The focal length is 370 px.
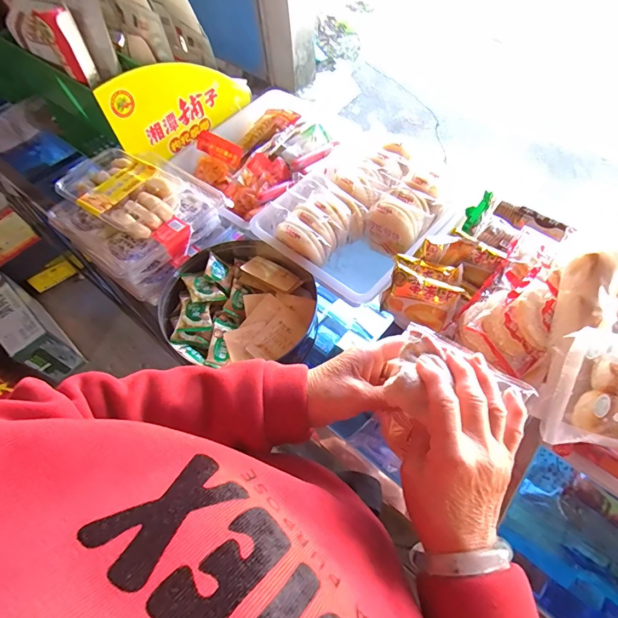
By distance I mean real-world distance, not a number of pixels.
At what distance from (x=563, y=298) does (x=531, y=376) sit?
11.1 cm

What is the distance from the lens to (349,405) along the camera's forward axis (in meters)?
0.310

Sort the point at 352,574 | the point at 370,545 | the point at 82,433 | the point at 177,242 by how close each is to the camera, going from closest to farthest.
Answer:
the point at 82,433
the point at 352,574
the point at 370,545
the point at 177,242

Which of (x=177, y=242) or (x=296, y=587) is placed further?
(x=177, y=242)

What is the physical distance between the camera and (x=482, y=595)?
23.3cm

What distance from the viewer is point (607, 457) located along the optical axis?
376 millimetres

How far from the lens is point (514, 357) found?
41.9cm

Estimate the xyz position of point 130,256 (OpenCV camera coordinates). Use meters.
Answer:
(-0.262, -0.077, 0.540)

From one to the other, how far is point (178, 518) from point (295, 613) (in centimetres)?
6.7

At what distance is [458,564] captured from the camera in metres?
0.246

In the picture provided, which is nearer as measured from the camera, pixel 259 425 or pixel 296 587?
pixel 296 587

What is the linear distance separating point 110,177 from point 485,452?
1.917 feet

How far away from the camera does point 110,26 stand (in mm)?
663

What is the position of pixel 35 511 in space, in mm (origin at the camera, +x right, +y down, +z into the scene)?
(-115, 86, 155)

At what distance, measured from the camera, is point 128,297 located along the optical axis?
1.328 meters

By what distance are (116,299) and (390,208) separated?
114.7 centimetres

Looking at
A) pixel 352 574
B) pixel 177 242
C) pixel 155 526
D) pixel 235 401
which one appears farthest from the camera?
pixel 177 242

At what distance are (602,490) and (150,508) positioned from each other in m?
0.698

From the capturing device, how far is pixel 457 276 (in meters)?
0.480

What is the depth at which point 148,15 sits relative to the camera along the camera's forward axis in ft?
1.968

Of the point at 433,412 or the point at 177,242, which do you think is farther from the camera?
the point at 177,242

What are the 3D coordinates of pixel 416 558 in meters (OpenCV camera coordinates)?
(0.078, 0.182, 0.268)

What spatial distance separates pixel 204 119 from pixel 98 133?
0.312m
